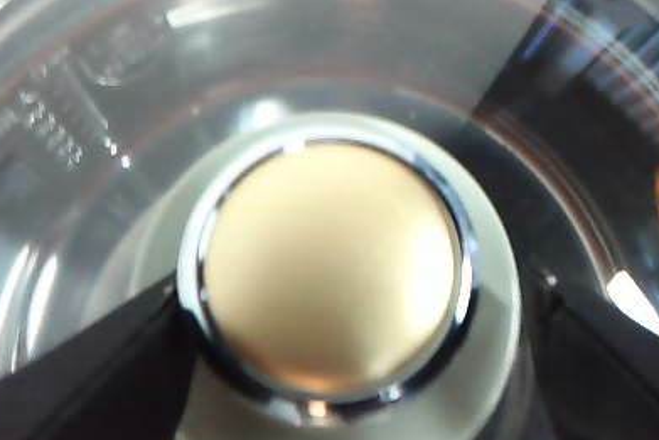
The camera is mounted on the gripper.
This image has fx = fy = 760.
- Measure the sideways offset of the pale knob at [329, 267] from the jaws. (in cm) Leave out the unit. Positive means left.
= +0.5
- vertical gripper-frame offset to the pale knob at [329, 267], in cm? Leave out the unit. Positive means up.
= +1.2
